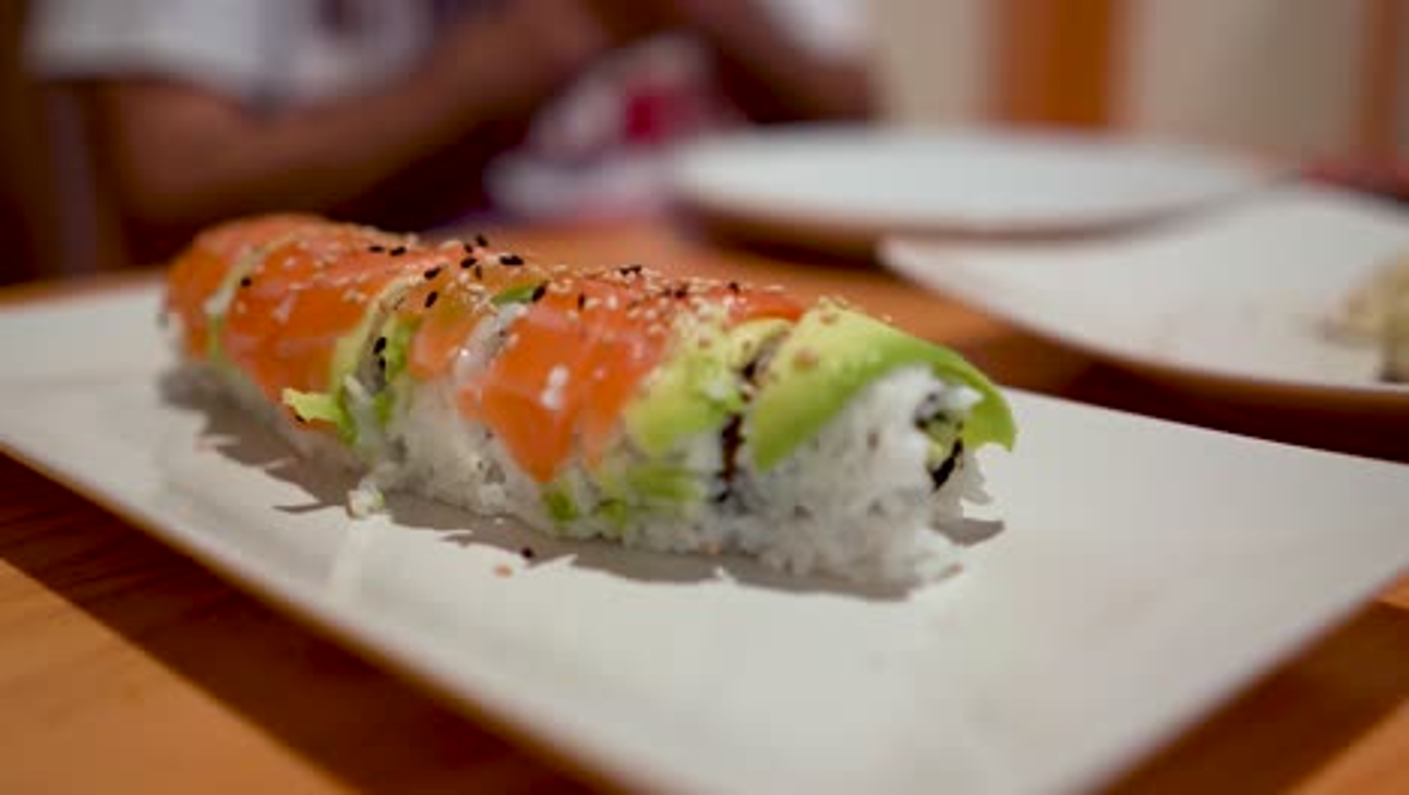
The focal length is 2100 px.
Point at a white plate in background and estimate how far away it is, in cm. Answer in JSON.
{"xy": [946, 182], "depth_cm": 79.6}
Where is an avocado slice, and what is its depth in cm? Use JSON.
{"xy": [844, 374], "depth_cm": 34.9}
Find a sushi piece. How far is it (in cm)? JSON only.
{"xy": [594, 392], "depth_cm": 36.6}
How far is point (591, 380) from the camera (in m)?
0.37
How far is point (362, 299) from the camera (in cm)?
41.1
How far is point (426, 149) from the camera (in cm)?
96.1
